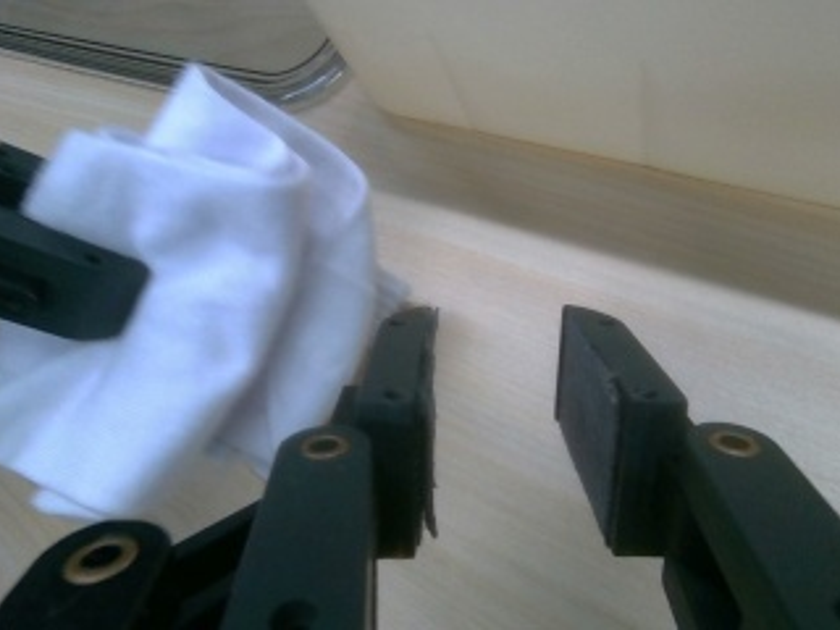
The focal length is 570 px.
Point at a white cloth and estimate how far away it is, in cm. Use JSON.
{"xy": [224, 198], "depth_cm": 11.3}
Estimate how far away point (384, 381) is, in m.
0.080
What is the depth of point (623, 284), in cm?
16.0
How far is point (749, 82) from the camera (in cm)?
12.0
